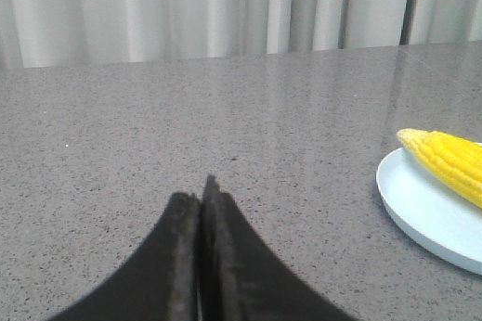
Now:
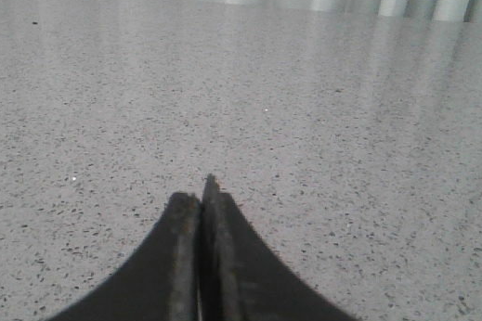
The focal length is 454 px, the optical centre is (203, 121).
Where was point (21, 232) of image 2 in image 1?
out of view
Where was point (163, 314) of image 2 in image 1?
on the gripper
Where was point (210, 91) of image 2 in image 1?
[125, 183]
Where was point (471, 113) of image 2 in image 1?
[338, 163]
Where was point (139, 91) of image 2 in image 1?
[61, 197]
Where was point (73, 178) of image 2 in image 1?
[15, 318]
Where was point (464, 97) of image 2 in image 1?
[334, 145]
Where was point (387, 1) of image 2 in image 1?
[272, 40]
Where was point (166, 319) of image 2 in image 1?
on the gripper
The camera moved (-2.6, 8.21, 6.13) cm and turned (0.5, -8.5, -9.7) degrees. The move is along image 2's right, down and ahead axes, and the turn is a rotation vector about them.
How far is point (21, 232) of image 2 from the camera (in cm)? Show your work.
Same point in image 1: out of view, so can't triangulate
Estimated depth ~ 21.7 cm
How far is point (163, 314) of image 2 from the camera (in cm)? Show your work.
Same point in image 1: it moves with the camera, so can't triangulate
Estimated depth ~ 6.5 cm
